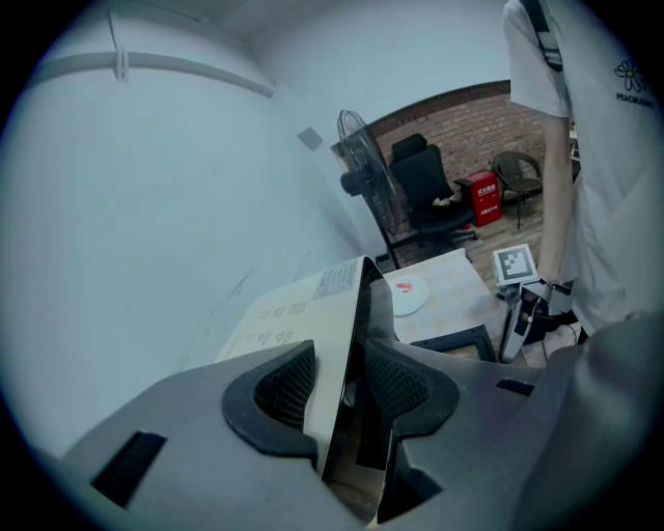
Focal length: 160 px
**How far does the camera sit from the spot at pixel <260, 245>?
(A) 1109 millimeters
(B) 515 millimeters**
B

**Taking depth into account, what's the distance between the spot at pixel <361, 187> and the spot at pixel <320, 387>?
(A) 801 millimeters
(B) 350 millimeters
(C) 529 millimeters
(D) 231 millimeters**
A

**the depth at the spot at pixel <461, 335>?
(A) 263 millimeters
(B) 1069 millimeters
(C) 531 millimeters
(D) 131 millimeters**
A

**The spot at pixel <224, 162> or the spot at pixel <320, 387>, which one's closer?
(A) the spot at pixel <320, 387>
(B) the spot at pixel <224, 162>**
A

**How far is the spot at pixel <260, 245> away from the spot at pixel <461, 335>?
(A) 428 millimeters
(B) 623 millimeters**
B

